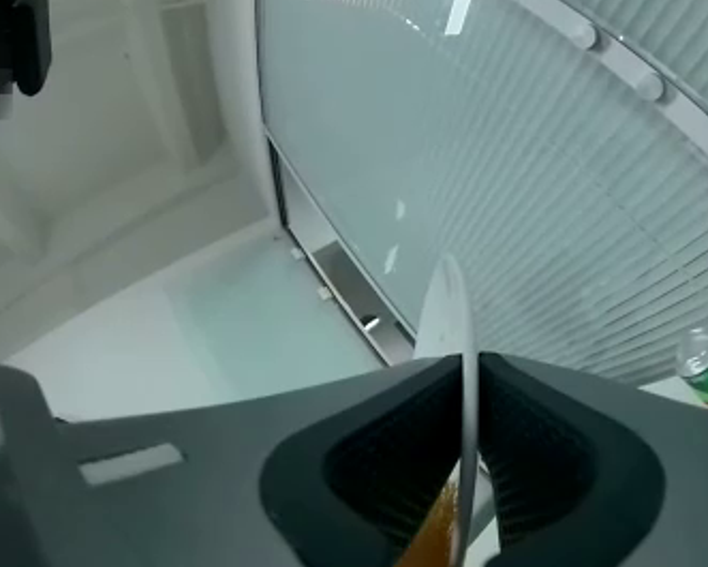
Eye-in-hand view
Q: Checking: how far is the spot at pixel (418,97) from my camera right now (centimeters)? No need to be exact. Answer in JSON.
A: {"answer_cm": 55}
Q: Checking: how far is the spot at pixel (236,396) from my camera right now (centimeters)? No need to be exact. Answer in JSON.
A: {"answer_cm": 199}
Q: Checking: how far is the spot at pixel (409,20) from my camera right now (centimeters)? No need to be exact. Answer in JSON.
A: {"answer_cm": 46}
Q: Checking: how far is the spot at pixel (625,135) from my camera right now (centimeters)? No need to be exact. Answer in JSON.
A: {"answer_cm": 26}
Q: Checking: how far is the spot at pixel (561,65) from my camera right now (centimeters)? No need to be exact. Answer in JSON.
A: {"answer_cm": 28}
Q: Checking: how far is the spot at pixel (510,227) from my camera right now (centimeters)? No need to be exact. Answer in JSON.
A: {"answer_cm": 53}
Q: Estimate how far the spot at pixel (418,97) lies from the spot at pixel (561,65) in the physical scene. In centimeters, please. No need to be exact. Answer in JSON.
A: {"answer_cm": 32}
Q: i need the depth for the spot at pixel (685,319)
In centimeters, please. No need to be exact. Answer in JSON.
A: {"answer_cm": 32}
